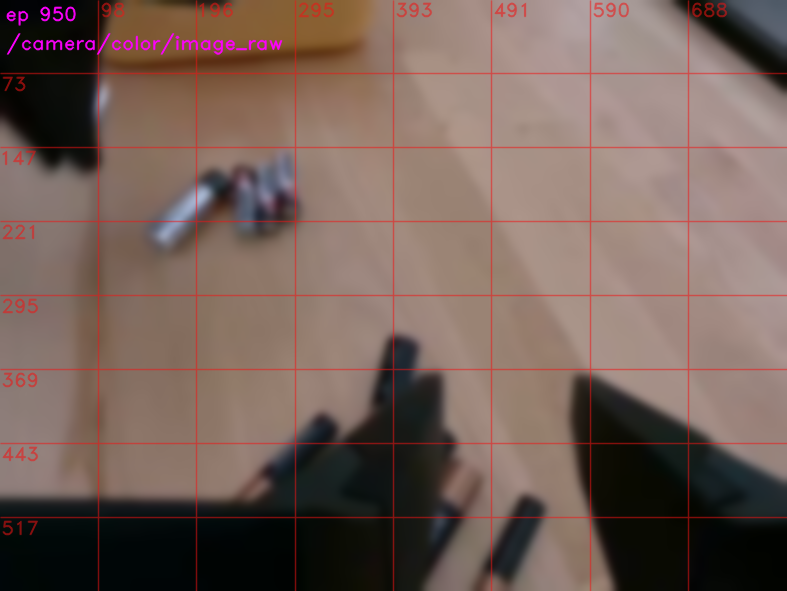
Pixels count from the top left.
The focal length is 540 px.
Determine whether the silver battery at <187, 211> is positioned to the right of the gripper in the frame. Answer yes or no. No.
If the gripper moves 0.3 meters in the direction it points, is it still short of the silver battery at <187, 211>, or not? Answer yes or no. No.
